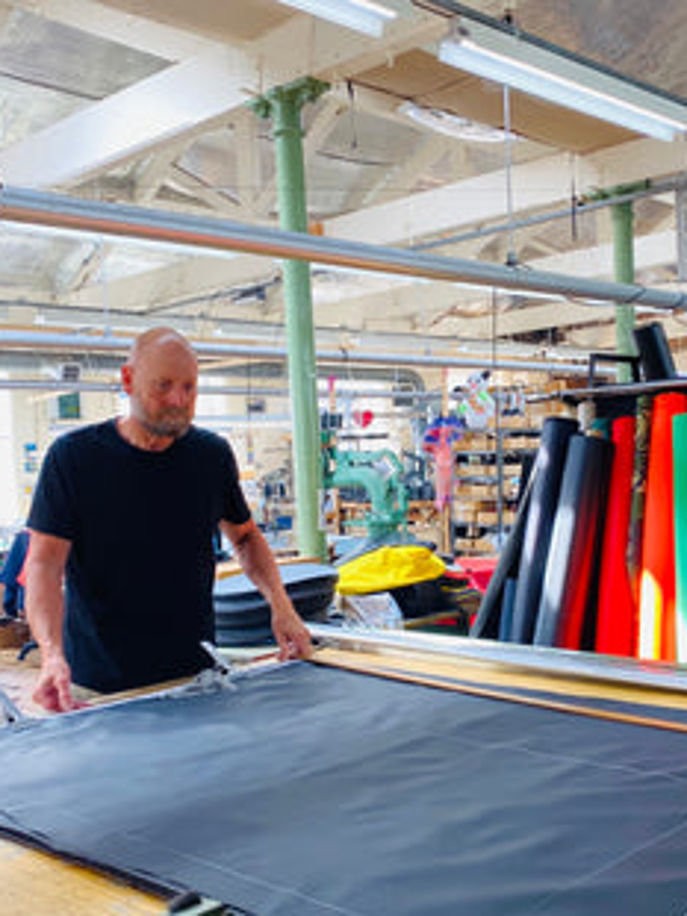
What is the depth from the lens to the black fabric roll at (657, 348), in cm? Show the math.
Edges: (649, 321), (661, 381)
True size across the view ≈ 19.5 cm
Size in pixels = √((661 − 649)² + (381 − 321)²) = 61 px
Focal length ≈ 1030 px
Depth = focal length × true size / size in pixels = 1030 × 19.5 / 61 = 329.3 cm
